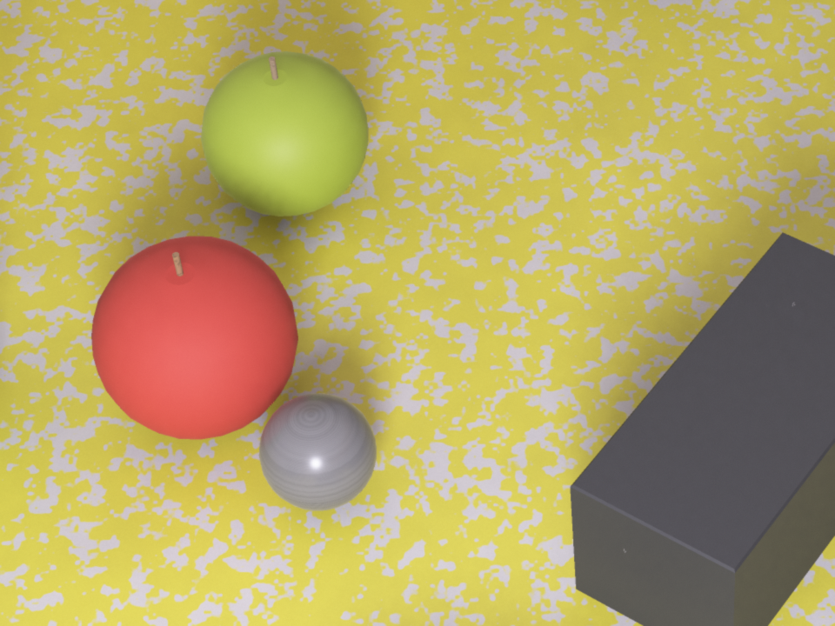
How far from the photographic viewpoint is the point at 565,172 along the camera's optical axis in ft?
3.208

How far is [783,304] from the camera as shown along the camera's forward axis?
33.04 inches

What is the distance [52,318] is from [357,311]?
0.122 metres

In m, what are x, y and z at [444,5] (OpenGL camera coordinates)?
(0.012, 0.136, -1.052)

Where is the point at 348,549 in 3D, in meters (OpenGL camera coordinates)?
(-0.025, -0.086, -0.860)

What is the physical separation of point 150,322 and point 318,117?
126 mm

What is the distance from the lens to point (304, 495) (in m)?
0.849

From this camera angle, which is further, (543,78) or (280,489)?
(543,78)

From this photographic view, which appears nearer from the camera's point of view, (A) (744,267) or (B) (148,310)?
(B) (148,310)

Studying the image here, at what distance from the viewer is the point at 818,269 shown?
0.849m

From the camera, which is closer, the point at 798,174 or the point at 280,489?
the point at 280,489

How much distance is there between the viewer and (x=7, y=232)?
38.64 inches

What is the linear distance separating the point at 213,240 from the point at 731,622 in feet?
0.787

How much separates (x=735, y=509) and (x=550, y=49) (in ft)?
1.007

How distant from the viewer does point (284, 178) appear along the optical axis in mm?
934

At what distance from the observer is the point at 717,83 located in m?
1.005

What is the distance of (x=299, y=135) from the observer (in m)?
0.929
